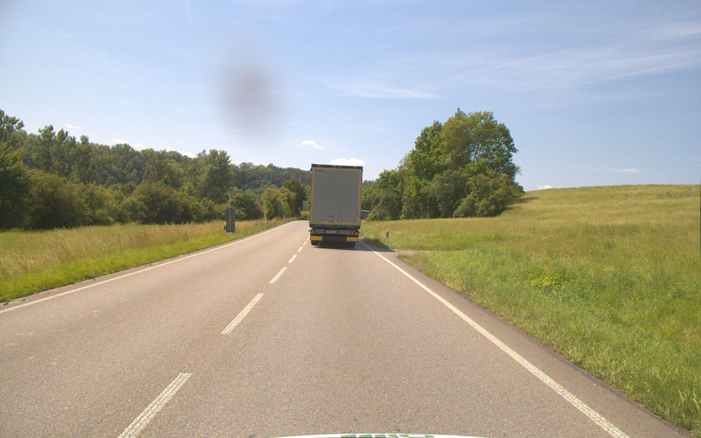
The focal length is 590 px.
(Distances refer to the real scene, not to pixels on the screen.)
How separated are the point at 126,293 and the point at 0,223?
1972 inches

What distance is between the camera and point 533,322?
29.2ft

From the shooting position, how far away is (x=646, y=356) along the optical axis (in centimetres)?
685

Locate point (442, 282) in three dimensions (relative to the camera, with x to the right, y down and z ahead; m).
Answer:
(2.21, 1.64, 15.16)

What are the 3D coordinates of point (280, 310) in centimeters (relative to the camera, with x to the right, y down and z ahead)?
(-126, 149, 975)

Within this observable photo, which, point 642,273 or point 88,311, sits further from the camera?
point 642,273

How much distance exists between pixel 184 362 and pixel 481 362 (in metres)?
3.20

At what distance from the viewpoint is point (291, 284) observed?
13365 mm

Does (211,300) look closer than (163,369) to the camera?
No

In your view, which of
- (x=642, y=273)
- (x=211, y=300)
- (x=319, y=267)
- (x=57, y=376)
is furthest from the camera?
(x=319, y=267)

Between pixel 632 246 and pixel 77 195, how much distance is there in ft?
213

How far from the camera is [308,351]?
22.6ft

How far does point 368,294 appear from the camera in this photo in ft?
40.0

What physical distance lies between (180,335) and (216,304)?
2575 millimetres

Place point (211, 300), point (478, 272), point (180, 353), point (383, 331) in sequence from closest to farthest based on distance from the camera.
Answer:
point (180, 353), point (383, 331), point (211, 300), point (478, 272)

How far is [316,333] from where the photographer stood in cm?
792

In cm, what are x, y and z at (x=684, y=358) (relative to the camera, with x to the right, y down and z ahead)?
(407, 170, 732)

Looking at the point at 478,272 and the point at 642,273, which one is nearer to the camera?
the point at 642,273

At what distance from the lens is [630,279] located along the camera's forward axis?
12483 mm

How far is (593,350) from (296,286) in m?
7.24

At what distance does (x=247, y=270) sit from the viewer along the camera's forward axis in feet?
54.5

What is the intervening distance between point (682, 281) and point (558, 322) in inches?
185

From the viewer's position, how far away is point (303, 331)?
7988mm
